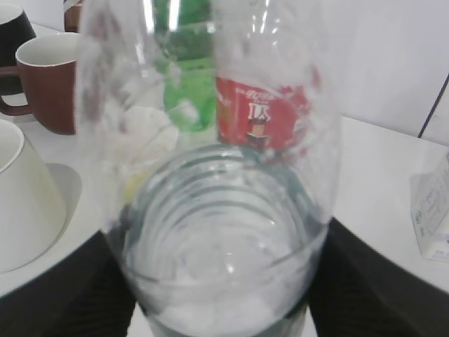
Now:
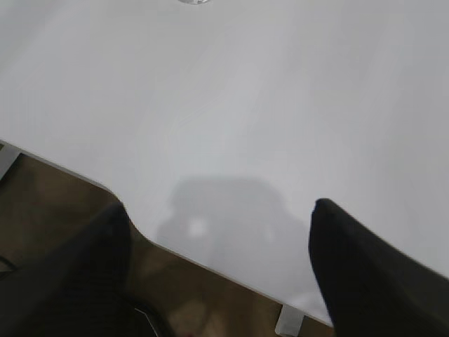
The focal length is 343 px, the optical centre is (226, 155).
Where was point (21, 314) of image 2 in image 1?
on the gripper
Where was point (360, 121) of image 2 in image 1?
out of view
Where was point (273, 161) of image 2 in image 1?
out of view
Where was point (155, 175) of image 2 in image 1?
out of view
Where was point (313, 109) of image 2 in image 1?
out of view
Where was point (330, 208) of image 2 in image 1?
on the gripper
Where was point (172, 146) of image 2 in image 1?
out of view
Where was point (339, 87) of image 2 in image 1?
out of view
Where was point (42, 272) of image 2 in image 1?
on the gripper
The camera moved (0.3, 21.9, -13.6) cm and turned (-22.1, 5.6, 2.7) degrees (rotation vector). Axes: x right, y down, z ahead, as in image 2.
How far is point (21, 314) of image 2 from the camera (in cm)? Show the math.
In image 1: it moves with the camera, so can't triangulate
Depth by eye ≈ 6.2 cm
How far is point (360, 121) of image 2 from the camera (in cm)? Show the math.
In image 1: out of view, so can't triangulate
Depth by eye ≈ 31.5 cm
